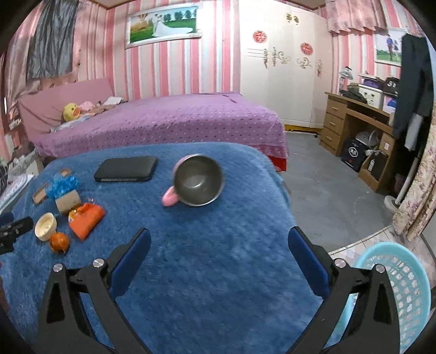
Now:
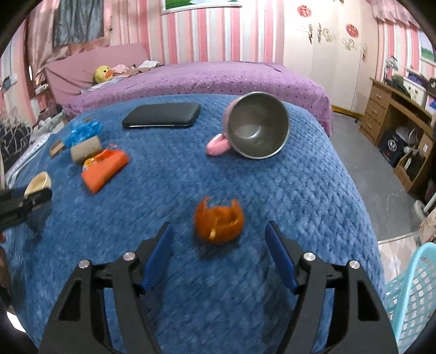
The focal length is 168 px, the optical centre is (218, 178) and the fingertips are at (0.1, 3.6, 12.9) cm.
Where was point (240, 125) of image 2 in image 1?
[186, 178]
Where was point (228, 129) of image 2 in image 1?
[175, 185]
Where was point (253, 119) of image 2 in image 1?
[197, 172]
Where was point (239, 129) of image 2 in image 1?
[187, 180]
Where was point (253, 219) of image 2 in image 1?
[197, 252]
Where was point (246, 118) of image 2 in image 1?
[190, 172]
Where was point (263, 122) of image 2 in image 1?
[204, 173]
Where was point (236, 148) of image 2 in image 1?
[182, 200]
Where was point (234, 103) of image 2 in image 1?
[178, 163]
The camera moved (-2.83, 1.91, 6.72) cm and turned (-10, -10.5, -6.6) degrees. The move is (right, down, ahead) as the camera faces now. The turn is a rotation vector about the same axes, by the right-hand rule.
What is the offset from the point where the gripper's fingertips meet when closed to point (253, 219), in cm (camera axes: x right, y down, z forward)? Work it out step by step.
Match in image 1: (197, 252)
Lens distortion: too large to triangulate
Depth by eye ≈ 14.0 cm
Right of the camera = (x - centre x) × depth / focal length = (253 - 218) × 14.0 / 168 = 2.9 cm
Down from the camera = (y - centre y) × depth / focal length = (219 - 178) × 14.0 / 168 = 3.4 cm
From the fingertips = (right, down, depth) - fingertips = (2.9, 3.4, 14.0) - (0.1, 3.6, 12.9) = (2.8, -0.2, 1.1) cm
Between the fingers? maybe
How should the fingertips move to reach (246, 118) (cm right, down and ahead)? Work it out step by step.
Match in image 1: (190, 172)
Lens distortion: small
Corrected for the turn = (190, 172) rotated by (10, 10.5, 6.6) degrees = (223, 141)
Shift in x = 223 - 246 = -23 px
Pixels from centre = 223 - 218 = 5 px
Depth = (focal length × move right - pixels from centre × move ahead) / shift = (168 × (-2.83) - 5 × 6.72) / (-23) = (-475.44 - 33.6) / (-23) = -509.04 / (-23) = 22.1 cm
Right of the camera ≈ 3.9 cm
Down from the camera ≈ -8.4 cm
From the fingertips = (right, down, depth) - fingertips = (3.9, -8.4, 22.1) - (0.1, 3.6, 12.9) = (3.8, -12.0, 9.2) cm
Between the fingers? no
